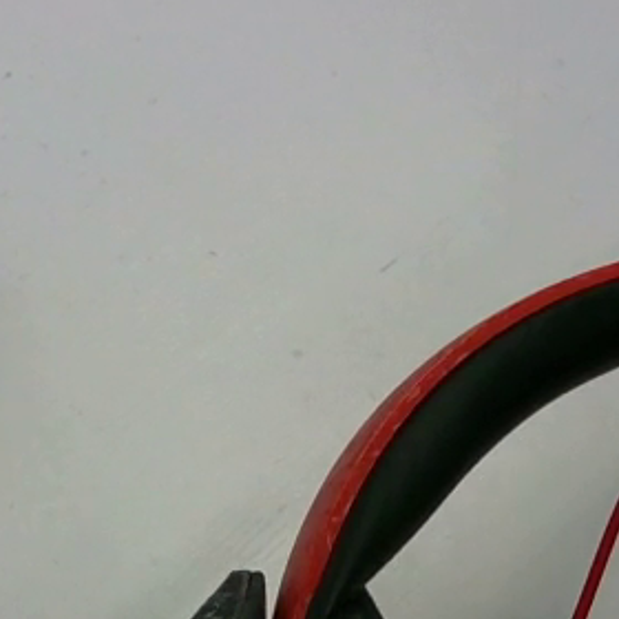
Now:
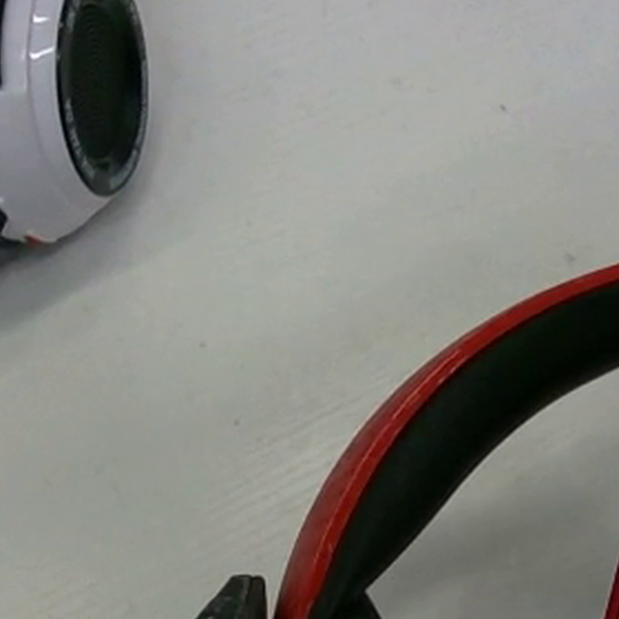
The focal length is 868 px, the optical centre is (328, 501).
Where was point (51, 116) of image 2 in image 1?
out of view
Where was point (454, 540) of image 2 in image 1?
hidden
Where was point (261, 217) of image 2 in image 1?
[36, 391]
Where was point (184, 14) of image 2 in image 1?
out of view
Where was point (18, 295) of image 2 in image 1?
out of view
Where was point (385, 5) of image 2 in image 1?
[97, 203]
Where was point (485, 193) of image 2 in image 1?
[213, 322]
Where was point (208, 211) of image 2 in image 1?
out of view
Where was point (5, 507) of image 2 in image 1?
out of view
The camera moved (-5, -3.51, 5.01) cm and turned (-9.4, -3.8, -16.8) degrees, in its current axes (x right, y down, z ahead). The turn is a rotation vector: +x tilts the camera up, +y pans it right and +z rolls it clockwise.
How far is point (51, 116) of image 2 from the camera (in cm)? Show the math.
In image 1: out of view, so can't triangulate
Depth ≈ 23.8 cm
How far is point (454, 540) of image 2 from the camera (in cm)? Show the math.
In image 1: hidden, so can't triangulate
Depth ≈ 30.2 cm
